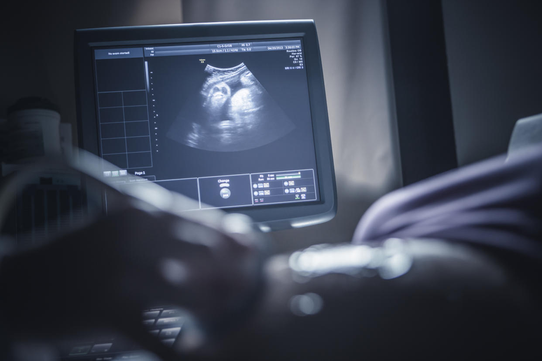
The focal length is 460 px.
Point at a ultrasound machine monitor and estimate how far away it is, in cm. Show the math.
Location: (212, 115)
Endpoints: (75, 65), (331, 156)
Span in the image = √((331 − 75)² + (156 − 65)²) = 272 px
Actual span ≈ 39.4 cm
Depth = focal length × actual span / span in the image = 460 × 39.4 / 272 = 66.6 cm
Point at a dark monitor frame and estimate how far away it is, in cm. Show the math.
Location: (222, 33)
Endpoints: (77, 31), (333, 163)
Span in the image = √((333 − 77)² + (163 − 31)²) = 288 px
Actual span ≈ 42.1 cm
Depth = focal length × actual span / span in the image = 460 × 42.1 / 288 = 67.2 cm
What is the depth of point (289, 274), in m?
0.303
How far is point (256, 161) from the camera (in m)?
0.670
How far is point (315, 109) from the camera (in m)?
0.691
